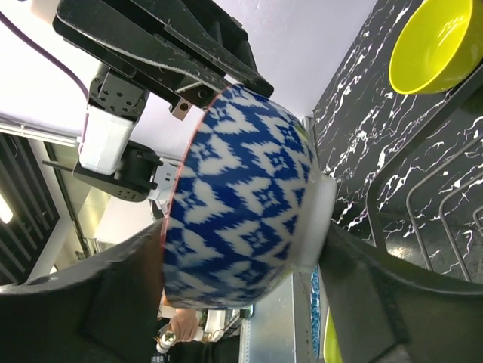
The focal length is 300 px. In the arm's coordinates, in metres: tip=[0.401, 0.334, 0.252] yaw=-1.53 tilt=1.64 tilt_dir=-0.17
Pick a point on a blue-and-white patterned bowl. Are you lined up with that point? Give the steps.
Blue-and-white patterned bowl: pixel (230, 228)
Going straight down, the gripper lands: right of the picture
Error right in the picture ≈ 0.026 m (measured in the arm's xy plane; from this camera angle, the point appears left of the landing spot)
Error up in the picture ≈ -0.032 m
Picture right, in the arm's axes = (cos(yaw), sin(yaw)) = (cos(-1.53), sin(-1.53)) = (0.041, -0.999)
Picture up, in the arm's axes = (-sin(yaw), cos(yaw)) = (0.999, 0.041)
Move = error right × picture right + error up × picture up = 0.026 × (0.041, -0.999) + (-0.032) × (0.999, 0.041) = (-0.031, -0.027) m
Target = tip + move = (0.401, 0.334) + (-0.031, -0.027) = (0.370, 0.307) m
Length of the move = √((-0.031)² + (-0.027)²) = 0.041 m
Lined up (within 0.02 m)? 0.041 ≥ 0.02, so no
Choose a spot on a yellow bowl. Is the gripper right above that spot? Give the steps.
Yellow bowl: pixel (438, 49)
Going straight down, the gripper lands: right of the picture
Error right in the picture ≈ 0.095 m (measured in the arm's xy plane; from this camera angle, the point appears left of the landing spot)
Error up in the picture ≈ 0.274 m
Picture right, in the arm's axes = (cos(yaw), sin(yaw)) = (cos(-1.53), sin(-1.53)) = (0.041, -0.999)
Picture up, in the arm's axes = (-sin(yaw), cos(yaw)) = (0.999, 0.041)
Move = error right × picture right + error up × picture up = 0.095 × (0.041, -0.999) + 0.274 × (0.999, 0.041) = (0.278, -0.084) m
Target = tip + move = (0.401, 0.334) + (0.278, -0.084) = (0.679, 0.250) m
Length of the move = √(0.278² + (-0.084)²) = 0.290 m
Lined up (within 0.02 m)? 0.290 ≥ 0.02, so no
